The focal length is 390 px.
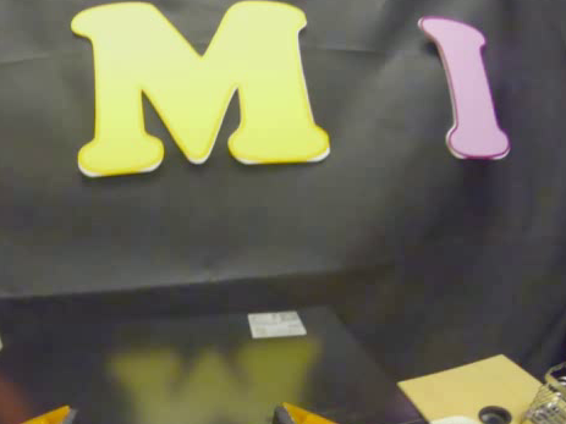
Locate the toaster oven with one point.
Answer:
(181, 390)

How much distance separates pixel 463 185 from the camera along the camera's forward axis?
63.6cm

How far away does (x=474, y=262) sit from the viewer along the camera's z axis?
666 mm

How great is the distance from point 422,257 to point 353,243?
0.14 m

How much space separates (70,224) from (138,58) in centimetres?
28.8

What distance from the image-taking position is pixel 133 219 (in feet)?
1.63

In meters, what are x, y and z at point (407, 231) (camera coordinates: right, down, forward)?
(0.204, 0.030, 0.617)

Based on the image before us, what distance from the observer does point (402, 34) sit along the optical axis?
596 millimetres

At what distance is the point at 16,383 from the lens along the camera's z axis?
0.22m

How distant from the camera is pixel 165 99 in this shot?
19.95 inches

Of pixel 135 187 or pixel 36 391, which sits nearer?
pixel 36 391

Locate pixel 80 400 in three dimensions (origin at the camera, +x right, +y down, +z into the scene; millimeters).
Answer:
(-131, 145, 210)

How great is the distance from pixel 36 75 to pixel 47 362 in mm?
444

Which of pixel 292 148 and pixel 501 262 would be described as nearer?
pixel 292 148

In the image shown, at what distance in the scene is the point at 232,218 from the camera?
538mm

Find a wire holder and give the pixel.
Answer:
(559, 409)

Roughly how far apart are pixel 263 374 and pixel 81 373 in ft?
0.46

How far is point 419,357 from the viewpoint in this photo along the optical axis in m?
0.66
